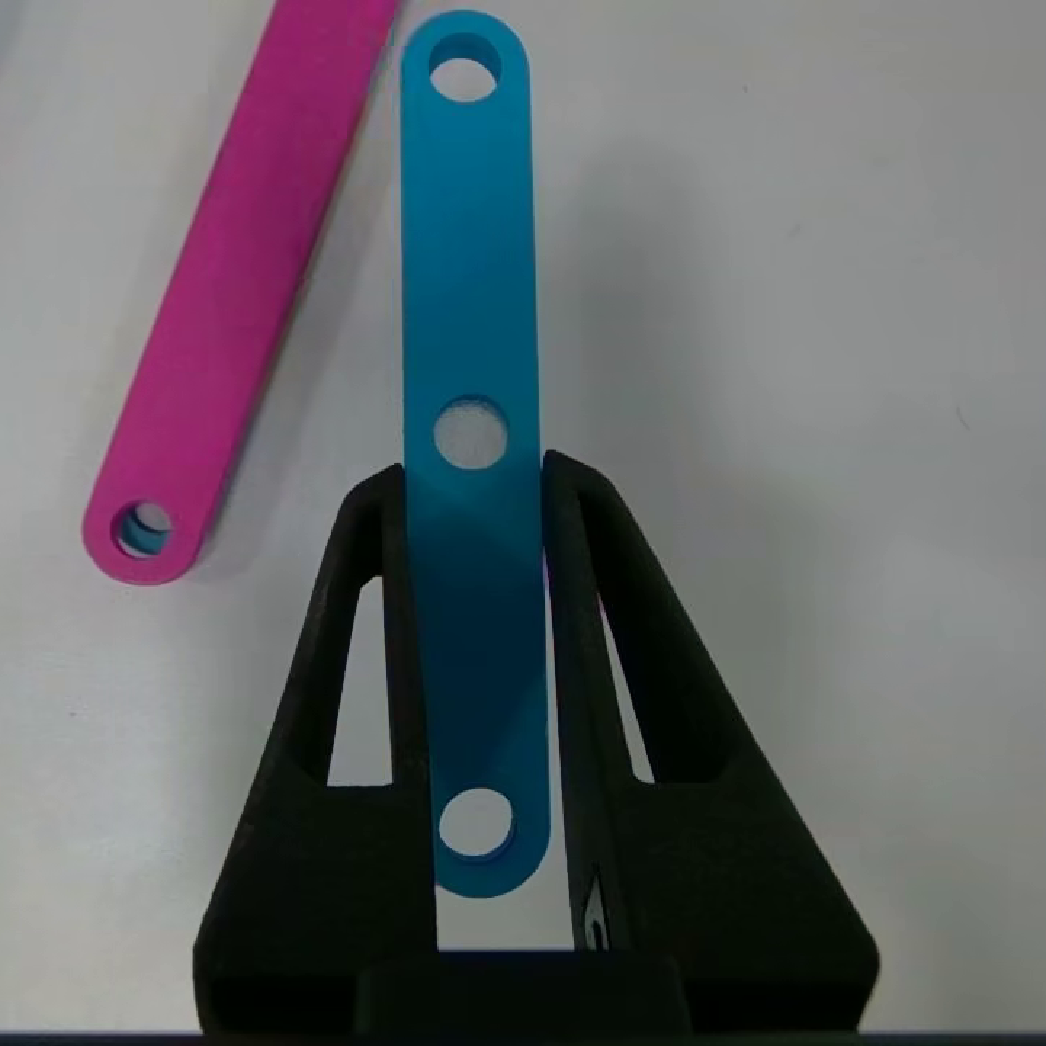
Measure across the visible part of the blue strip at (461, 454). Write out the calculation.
Actual size ≈ 1.9 cm
Opposite edges: (404, 456), (542, 453)
Size in the image = √((542 - 404)² + (456 - 453)²) = 138 px
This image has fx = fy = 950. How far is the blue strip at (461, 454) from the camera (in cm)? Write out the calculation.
Distance = focal length · actual size / size in the image = 950 · 1.9 / 138 = 13.1 cm
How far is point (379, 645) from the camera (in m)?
0.165
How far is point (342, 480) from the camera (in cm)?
16.6
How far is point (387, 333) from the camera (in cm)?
16.9
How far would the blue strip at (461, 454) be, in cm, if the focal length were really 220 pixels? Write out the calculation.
Distance = focal length · actual size / size in the image = 220 · 1.9 / 138 = 3.0 cm
